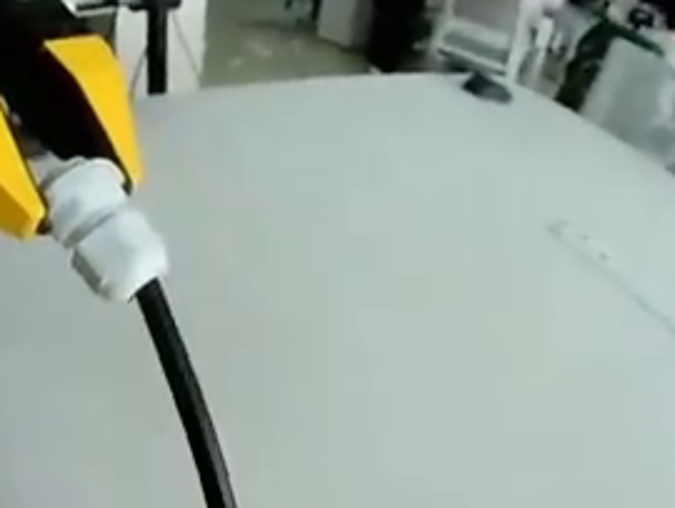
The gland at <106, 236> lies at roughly 10.1 cm from the camera.
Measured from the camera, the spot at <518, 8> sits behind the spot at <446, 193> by 192.3 cm.
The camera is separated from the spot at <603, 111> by 103.6 cm.
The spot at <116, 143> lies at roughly 11.6 cm from the camera.
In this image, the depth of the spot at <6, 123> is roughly 9.2 cm.
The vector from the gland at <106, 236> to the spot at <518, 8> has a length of 289.4 cm.
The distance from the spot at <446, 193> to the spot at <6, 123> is 49.7 cm.
